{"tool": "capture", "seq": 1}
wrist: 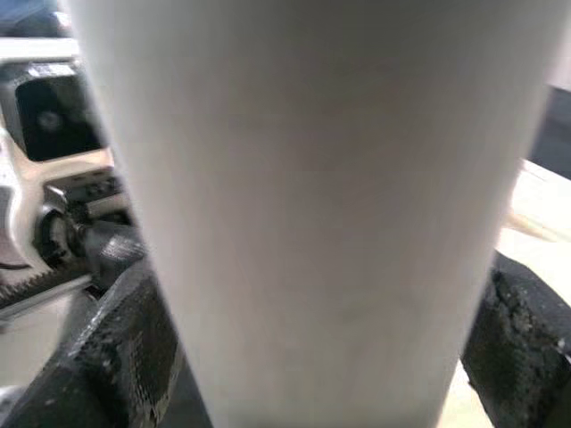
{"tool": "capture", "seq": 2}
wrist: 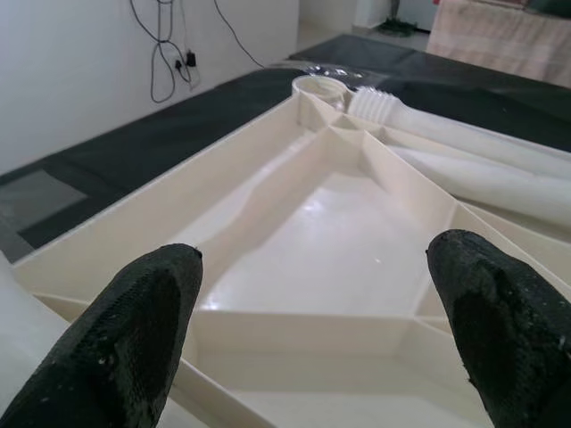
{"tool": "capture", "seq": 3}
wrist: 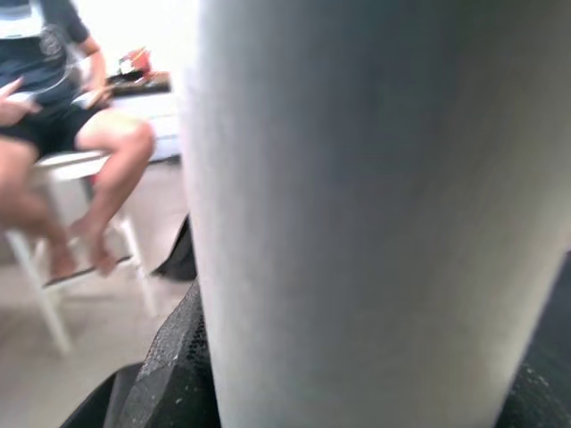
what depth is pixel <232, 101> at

About 49 mm.

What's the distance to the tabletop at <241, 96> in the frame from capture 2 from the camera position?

About 446 mm.

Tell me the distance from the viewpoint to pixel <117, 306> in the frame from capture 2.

About 67 mm.

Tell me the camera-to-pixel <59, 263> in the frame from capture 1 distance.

About 158 mm.

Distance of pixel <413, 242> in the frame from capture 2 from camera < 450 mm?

Yep.

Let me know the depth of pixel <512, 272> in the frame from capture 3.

About 54 mm.

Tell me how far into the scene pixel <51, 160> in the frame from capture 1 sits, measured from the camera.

About 148 mm.

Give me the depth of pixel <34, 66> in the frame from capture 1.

About 133 mm.

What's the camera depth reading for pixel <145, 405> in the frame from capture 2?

About 71 mm.

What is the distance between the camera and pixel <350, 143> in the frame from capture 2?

About 314 mm.

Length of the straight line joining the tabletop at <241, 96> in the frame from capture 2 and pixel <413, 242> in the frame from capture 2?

About 293 mm.

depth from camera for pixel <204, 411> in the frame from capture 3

About 61 mm.

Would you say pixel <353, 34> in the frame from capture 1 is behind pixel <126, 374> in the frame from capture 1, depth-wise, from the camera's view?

Nope.

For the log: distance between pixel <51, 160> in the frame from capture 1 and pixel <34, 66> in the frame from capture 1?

About 36 mm.

